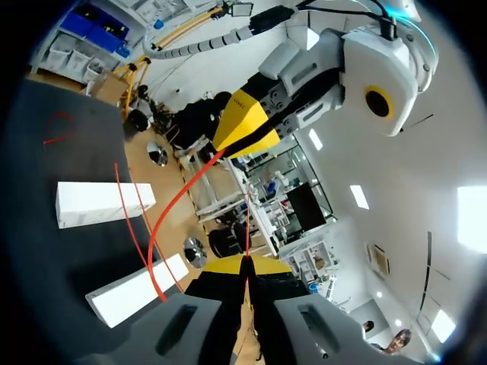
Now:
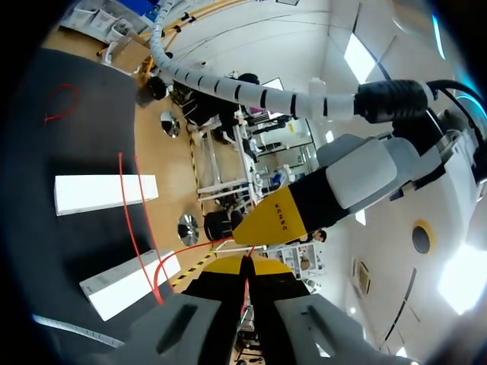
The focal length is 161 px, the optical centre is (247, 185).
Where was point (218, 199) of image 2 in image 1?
[218, 218]
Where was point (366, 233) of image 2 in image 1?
[371, 217]
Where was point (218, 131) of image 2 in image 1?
[204, 154]
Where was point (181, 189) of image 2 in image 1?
[180, 214]
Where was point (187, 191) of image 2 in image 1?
[186, 215]
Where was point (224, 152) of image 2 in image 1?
[215, 173]
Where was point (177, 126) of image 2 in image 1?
[164, 154]
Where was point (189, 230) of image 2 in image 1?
[196, 252]
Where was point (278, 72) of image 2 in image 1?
hidden
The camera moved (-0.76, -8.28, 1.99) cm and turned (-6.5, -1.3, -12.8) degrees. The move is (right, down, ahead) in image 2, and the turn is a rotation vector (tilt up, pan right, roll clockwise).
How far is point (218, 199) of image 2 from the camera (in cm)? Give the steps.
Same point in image 1: (218, 218)
Lens distortion: small
Corrected for the turn = (218, 218) rotated by (6.5, 1.3, 12.8) degrees = (218, 193)
Disparity in y = 193 - 199 = -6 px, too small to triangulate
Estimated depth ~ 251.9 cm
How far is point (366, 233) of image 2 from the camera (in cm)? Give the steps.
Same point in image 1: (371, 217)
Lens distortion: too large to triangulate
Estimated depth ~ 263.2 cm
